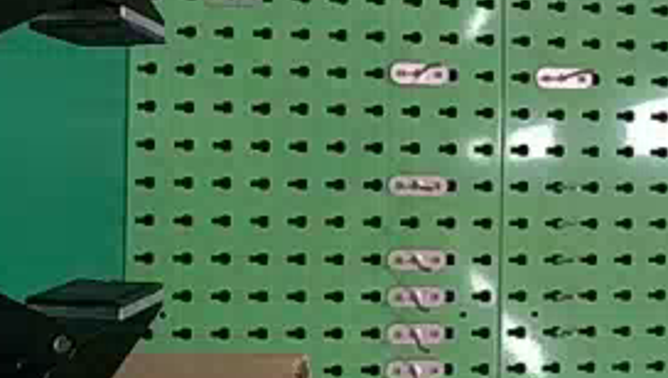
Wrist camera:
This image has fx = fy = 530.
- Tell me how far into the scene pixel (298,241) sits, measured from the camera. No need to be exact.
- Estimated at 86 centimetres.
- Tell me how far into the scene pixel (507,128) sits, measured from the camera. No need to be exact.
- Estimated at 83 centimetres.
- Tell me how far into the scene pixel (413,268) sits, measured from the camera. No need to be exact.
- Estimated at 86 centimetres.
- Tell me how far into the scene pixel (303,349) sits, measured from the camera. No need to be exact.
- Estimated at 87 centimetres.
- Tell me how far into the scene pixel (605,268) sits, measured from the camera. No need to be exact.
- Estimated at 84 centimetres.
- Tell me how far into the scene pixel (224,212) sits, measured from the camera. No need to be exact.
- Estimated at 86 centimetres.
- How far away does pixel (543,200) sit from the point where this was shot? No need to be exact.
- It's about 84 centimetres away.
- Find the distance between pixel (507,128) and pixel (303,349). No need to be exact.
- Looks like 48 centimetres.
